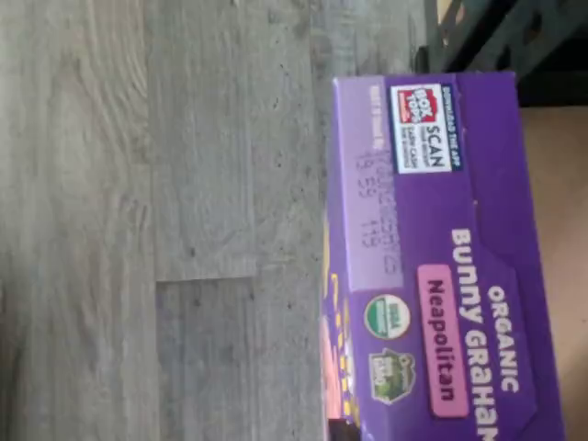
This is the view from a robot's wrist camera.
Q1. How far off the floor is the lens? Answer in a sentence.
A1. The camera is 0.467m above the floor.

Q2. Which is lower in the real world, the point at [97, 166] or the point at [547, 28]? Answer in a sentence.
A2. Of the point at [97, 166] and the point at [547, 28], the point at [97, 166] is lower.

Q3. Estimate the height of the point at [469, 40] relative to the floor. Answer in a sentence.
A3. Measured up from the floor, the point at [469, 40] is at 0.147m.

